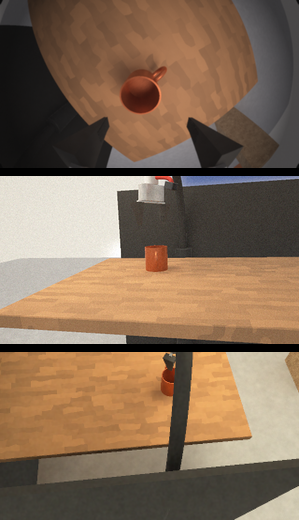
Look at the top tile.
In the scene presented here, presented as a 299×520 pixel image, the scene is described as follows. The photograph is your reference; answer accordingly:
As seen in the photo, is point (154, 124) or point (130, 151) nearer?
point (154, 124)

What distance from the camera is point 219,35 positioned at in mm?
253

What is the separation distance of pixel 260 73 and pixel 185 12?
1917 mm

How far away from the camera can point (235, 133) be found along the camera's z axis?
0.80m

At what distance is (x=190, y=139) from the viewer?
127.1 cm

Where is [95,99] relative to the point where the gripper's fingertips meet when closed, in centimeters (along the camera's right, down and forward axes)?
(-16.9, -0.3, 16.8)

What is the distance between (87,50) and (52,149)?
0.46 m

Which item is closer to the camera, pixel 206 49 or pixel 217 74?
pixel 206 49

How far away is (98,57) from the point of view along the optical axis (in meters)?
0.26

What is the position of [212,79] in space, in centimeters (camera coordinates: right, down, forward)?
(20.0, -1.4, 29.4)

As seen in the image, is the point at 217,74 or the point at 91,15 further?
the point at 217,74

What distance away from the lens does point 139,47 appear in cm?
26.2

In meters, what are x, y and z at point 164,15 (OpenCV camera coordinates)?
(0.039, -0.183, 0.238)

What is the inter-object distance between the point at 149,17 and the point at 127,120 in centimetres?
31.4

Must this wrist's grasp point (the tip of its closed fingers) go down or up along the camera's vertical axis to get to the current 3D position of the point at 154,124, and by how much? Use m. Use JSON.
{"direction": "down", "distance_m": 0.082}

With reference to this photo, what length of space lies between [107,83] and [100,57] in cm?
7.9

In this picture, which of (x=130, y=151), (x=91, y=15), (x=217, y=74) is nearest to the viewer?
(x=91, y=15)

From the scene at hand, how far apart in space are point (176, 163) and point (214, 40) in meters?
1.96

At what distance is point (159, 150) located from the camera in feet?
1.23

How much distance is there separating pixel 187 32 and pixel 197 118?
0.932ft

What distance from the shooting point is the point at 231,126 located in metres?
0.90

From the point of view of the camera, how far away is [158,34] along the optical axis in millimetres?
254

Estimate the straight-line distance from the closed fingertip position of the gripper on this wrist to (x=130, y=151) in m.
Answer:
0.34

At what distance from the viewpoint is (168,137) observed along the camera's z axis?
35.4 cm

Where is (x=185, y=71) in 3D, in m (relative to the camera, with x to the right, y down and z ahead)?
(0.101, -0.034, 0.285)

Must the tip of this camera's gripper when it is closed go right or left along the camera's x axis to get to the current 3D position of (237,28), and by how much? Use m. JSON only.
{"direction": "right", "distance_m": 0.315}

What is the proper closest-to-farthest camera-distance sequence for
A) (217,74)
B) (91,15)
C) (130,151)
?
(91,15), (217,74), (130,151)
